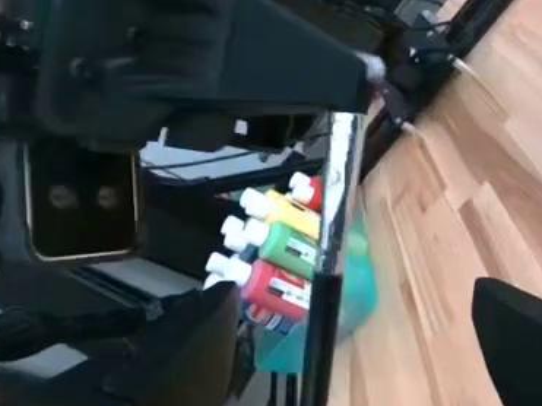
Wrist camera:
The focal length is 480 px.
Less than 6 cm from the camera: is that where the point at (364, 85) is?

No

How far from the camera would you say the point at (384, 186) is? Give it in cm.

Its depth is about 65.4 cm.

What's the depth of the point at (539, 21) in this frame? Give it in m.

Roughly 0.498 m.

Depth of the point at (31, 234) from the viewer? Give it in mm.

Maybe 155 mm.

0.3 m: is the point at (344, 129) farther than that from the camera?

No

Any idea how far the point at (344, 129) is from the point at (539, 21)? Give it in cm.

Roughly 50.6 cm in a straight line.

